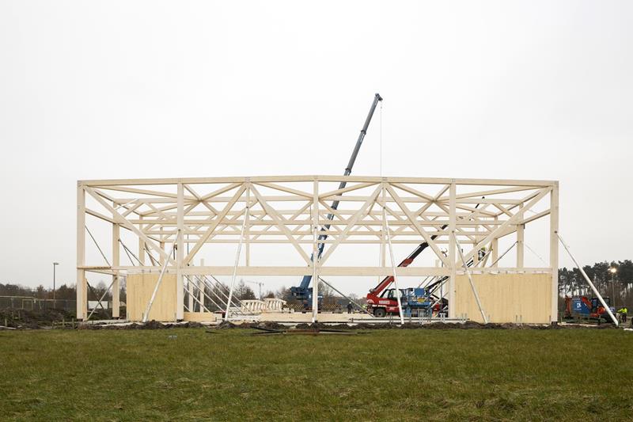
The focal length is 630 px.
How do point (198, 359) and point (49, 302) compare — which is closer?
point (198, 359)

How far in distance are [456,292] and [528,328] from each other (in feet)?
16.2

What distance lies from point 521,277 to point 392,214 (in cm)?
731

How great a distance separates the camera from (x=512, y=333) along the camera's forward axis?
22438 mm

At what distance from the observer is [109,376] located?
13219mm

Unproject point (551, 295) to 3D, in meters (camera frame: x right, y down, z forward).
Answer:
(11.55, 4.17, 30.80)

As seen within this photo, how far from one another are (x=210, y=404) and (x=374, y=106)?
41.2 metres

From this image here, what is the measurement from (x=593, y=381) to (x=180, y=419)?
24.3 feet

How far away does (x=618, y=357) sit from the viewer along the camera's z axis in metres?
14.8

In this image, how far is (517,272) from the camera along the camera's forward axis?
31234mm

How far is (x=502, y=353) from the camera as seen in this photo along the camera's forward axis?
15797 millimetres

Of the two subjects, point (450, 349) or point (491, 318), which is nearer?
point (450, 349)

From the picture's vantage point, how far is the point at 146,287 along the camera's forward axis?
31.8m

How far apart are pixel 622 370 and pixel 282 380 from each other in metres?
6.90

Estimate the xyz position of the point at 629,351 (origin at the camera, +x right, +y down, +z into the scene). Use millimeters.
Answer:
(8096, 3623, 16188)

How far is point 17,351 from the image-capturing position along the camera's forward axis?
1733 cm

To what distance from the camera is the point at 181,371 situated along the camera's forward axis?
536 inches

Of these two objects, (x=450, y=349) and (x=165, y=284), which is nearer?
(x=450, y=349)

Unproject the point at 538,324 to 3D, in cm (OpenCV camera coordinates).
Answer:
(1093, 557, 3081)

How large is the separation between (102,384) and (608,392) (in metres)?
9.30

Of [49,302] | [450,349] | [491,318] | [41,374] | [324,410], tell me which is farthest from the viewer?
[49,302]

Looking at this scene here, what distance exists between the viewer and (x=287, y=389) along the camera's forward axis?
1156cm

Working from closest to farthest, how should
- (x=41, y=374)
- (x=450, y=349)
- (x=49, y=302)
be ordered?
(x=41, y=374), (x=450, y=349), (x=49, y=302)
